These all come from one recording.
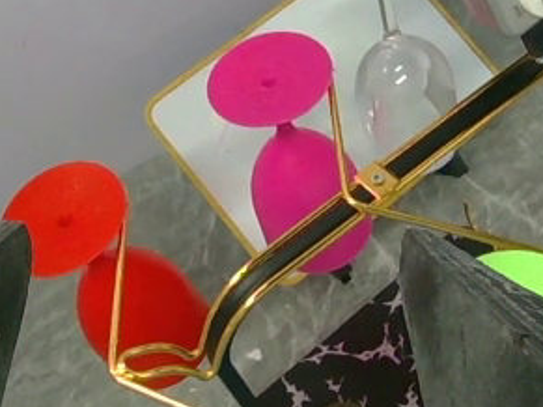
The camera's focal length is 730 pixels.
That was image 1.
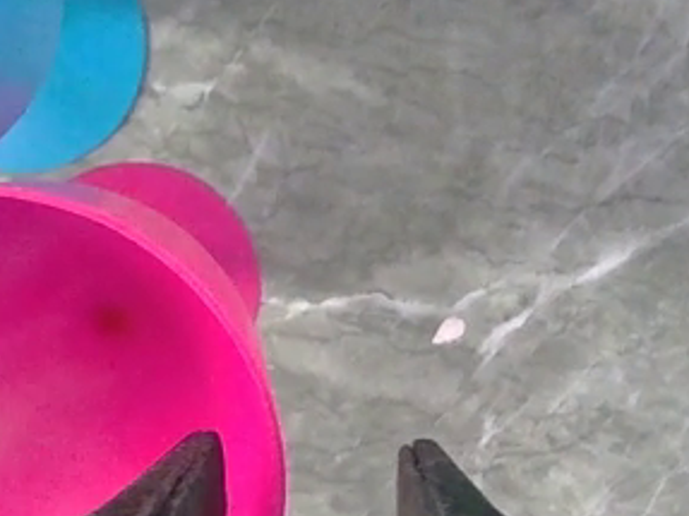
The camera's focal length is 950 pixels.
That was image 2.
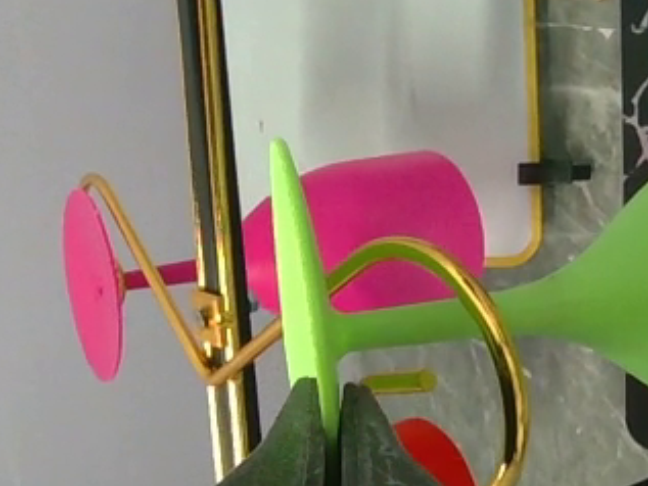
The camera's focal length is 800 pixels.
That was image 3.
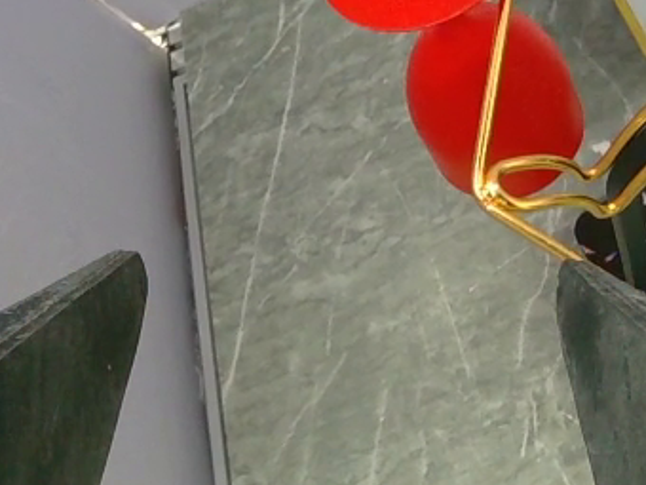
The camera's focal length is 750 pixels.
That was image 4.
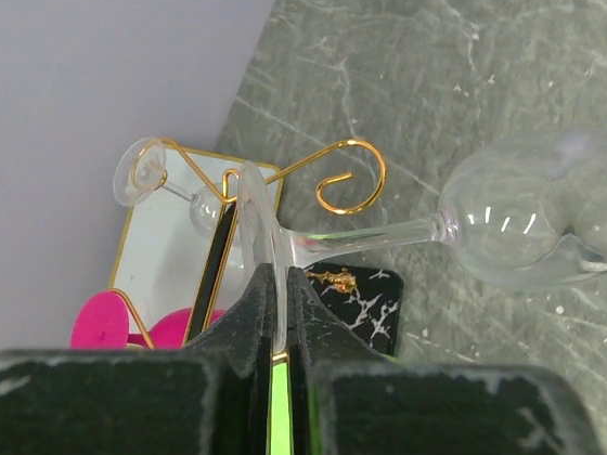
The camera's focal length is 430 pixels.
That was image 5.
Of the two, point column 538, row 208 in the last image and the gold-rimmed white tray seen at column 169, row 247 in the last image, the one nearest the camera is point column 538, row 208 in the last image.
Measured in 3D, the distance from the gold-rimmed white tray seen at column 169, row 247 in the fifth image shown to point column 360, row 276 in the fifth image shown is 0.273 m.
